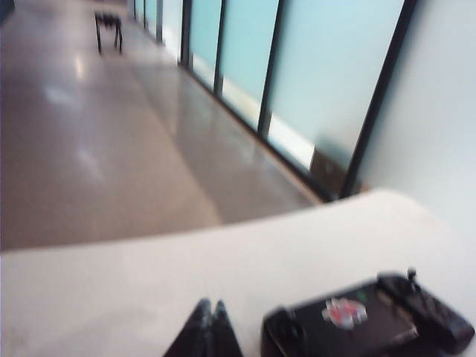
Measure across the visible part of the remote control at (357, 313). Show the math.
Physical size ≈ 20.1 cm
Opposite edges: (271, 313), (457, 313)
Apparent size = 457 - 271 = 186 px
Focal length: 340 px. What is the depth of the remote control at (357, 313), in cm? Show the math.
Distance = focal length · physical size / apparent size = 340 · 20.1 / 186 = 36.7 cm
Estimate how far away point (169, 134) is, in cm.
251.7
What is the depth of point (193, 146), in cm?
240.2
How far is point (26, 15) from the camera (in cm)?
468.1
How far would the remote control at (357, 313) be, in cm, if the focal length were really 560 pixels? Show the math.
Distance = focal length · physical size / apparent size = 560 · 20.1 / 186 = 60.5 cm
